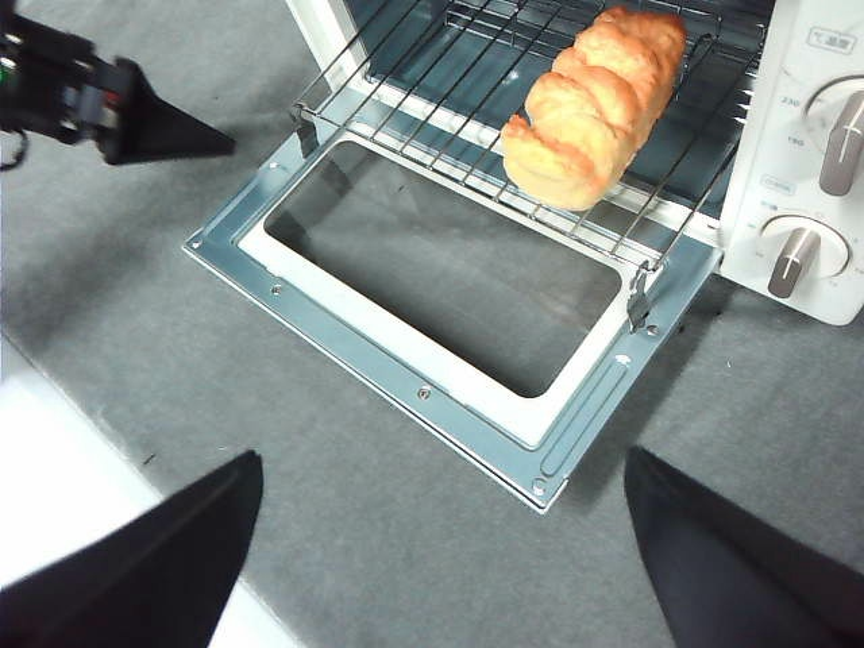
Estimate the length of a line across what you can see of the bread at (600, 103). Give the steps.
True size ~ 5.6 cm
Edges: (552, 69), (647, 136)
Size in pixels = sqrt((647 - 552)**2 + (136 - 69)**2) = 116 px
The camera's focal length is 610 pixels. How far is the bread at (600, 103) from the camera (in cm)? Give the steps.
Distance from the camera = focal length * true size / size in pixels = 610 * 5.6 / 116 = 29.4 cm
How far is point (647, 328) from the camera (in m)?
0.326
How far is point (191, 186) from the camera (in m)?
0.509
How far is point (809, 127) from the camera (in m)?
0.222
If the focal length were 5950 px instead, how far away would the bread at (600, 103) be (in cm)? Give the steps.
Distance from the camera = focal length * true size / size in pixels = 5950 * 5.6 / 116 = 287.2 cm
